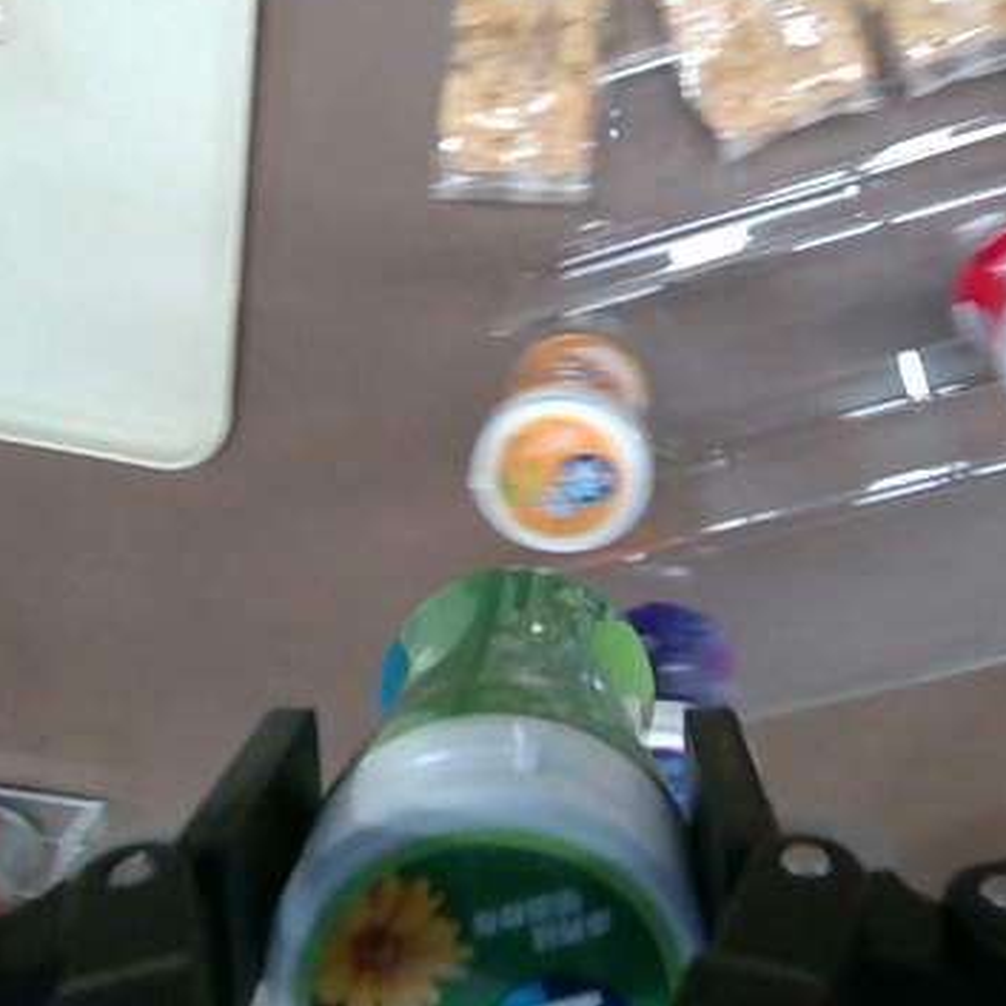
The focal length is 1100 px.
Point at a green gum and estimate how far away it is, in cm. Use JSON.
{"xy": [494, 830], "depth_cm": 12.4}
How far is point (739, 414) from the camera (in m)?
0.521
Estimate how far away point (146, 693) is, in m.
0.599
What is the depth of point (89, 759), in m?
0.615
